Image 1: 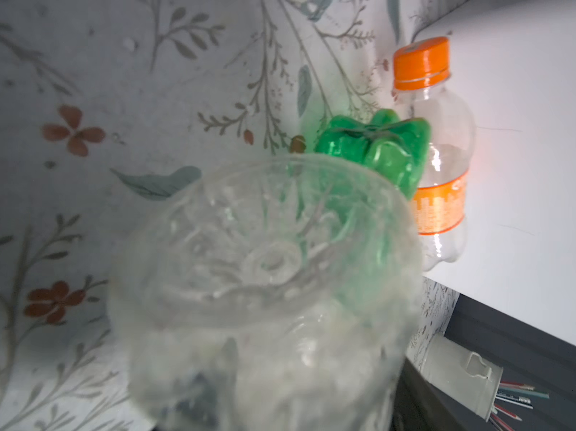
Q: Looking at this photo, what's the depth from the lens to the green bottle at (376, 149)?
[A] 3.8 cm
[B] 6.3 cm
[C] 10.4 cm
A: C
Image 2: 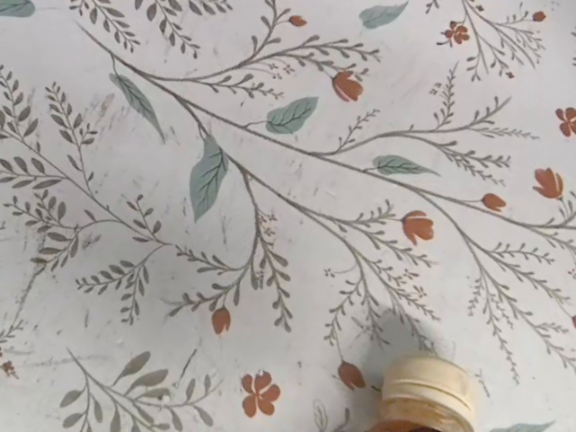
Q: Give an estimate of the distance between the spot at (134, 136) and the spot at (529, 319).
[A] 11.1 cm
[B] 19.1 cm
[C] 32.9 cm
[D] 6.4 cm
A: B
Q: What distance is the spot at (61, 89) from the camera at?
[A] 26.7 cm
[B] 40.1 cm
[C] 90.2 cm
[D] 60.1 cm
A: A
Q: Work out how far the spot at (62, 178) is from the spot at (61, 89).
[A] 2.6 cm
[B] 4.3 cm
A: B
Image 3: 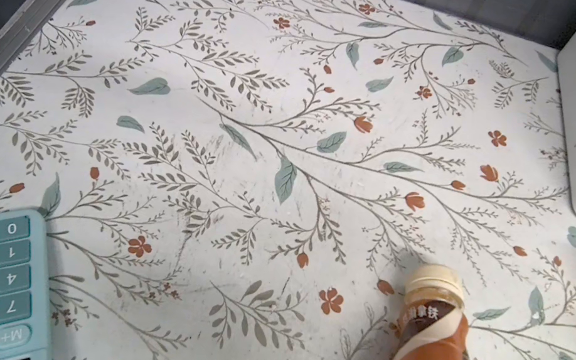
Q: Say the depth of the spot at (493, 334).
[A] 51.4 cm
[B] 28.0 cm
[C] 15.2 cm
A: B
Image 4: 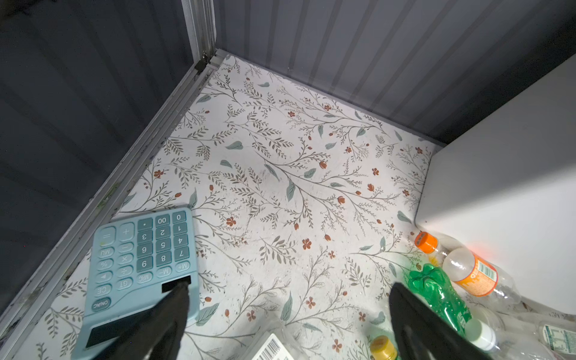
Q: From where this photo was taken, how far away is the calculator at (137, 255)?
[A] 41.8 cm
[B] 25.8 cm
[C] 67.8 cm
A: B
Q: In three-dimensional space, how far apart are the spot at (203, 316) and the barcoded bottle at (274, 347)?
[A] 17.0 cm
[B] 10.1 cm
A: B
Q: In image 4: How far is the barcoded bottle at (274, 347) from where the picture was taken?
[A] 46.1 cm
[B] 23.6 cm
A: B
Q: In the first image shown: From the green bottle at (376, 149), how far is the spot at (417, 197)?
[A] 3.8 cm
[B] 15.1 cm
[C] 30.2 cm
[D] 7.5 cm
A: D
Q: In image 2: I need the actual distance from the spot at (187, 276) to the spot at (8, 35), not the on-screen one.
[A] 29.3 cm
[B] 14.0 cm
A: B
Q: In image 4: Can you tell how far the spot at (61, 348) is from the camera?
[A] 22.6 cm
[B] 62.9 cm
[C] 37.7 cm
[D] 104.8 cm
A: A
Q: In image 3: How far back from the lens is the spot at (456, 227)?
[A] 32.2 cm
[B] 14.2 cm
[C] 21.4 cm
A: A
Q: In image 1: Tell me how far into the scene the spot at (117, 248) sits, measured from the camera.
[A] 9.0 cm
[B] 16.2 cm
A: A
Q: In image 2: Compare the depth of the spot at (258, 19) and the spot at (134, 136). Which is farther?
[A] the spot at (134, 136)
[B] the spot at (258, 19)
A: B
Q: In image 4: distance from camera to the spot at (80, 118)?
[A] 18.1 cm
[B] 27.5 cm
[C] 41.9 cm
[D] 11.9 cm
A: B
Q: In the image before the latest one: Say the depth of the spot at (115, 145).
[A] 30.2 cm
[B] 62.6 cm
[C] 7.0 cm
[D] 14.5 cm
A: A
